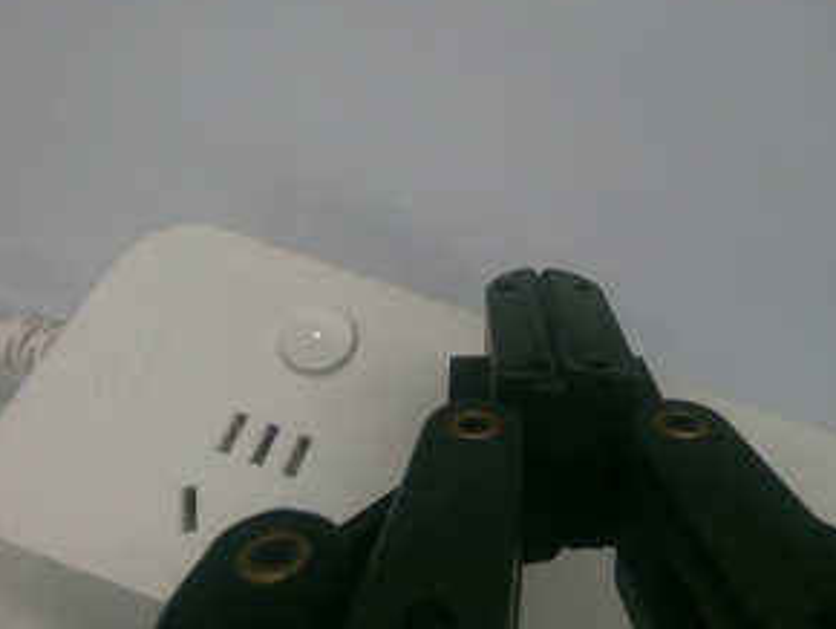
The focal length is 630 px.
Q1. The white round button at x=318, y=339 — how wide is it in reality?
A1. approximately 0.014 m

